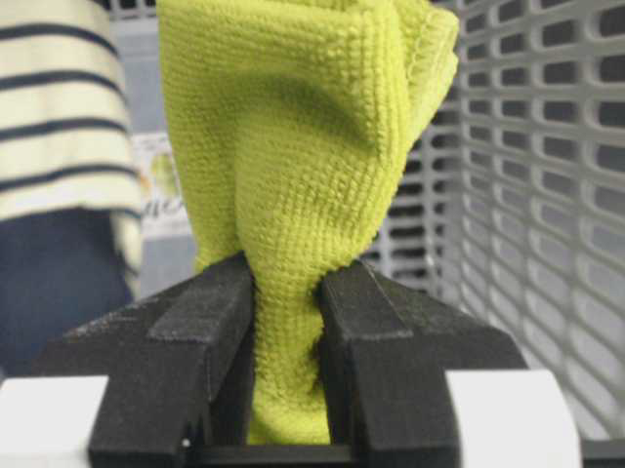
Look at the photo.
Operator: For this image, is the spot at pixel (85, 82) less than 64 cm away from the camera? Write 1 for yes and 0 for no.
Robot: 1
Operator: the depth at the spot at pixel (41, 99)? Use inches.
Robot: 10.2 in
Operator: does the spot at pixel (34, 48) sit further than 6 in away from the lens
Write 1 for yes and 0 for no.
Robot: 1
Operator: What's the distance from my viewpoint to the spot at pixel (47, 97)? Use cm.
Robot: 25.9 cm
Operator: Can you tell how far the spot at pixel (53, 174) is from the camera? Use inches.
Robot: 10.4 in
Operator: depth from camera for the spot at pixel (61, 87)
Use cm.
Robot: 26.0 cm
